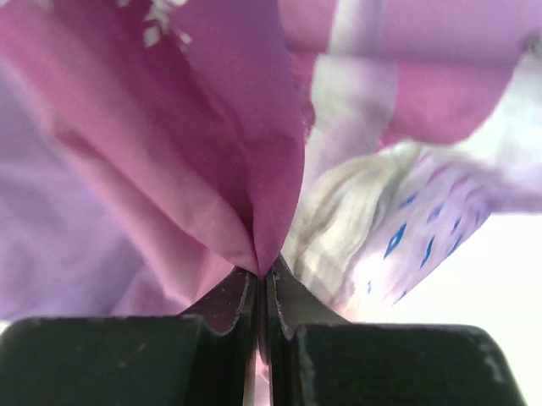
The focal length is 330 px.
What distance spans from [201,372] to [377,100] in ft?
0.38

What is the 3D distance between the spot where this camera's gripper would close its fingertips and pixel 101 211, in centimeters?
7.7

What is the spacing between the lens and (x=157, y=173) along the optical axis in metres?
0.13

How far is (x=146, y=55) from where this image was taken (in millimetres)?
116

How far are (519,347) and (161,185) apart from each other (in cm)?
21.9

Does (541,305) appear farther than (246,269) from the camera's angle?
Yes

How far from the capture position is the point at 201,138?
0.13 metres

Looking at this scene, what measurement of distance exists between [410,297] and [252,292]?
118mm

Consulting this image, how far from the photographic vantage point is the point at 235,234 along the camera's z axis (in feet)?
0.42

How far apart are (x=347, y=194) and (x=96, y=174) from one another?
10.4 cm

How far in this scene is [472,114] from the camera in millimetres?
125

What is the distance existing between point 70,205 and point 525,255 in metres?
0.22

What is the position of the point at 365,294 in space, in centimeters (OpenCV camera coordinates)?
(4.7, 4.4, 16.3)

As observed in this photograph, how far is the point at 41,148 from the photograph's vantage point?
0.14m

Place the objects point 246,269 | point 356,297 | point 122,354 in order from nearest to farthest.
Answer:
point 122,354
point 246,269
point 356,297

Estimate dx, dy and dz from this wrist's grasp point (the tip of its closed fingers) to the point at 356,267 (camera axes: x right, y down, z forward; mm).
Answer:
(43, 9, 6)

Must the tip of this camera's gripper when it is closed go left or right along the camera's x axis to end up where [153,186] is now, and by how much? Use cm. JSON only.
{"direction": "left", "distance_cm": 4.2}

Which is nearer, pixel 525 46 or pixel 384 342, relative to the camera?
pixel 384 342

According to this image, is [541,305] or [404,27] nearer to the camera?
[404,27]

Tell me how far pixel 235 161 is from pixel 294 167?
0.077 feet

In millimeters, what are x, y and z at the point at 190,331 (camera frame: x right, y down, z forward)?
(-8, 13, 33)

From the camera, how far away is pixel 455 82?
0.399 feet

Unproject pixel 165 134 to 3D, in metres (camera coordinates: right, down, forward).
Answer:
(-0.040, -0.028, 0.127)

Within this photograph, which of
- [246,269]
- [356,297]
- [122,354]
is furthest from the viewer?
[356,297]

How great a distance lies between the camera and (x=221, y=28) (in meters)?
0.11

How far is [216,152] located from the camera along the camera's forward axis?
0.425ft

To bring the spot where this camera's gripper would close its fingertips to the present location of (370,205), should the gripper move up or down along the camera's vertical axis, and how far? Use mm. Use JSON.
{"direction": "up", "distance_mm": 20}
